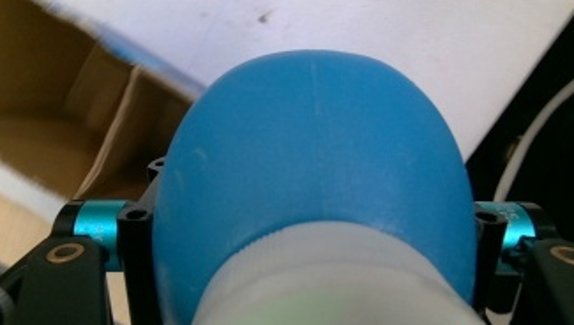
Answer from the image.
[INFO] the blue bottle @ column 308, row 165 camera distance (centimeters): 8.2
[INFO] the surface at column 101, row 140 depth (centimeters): 36.4
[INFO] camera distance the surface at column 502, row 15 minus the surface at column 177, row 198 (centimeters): 30.6
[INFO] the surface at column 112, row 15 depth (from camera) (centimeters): 36.5
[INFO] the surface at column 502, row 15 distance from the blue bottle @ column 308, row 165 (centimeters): 40.0
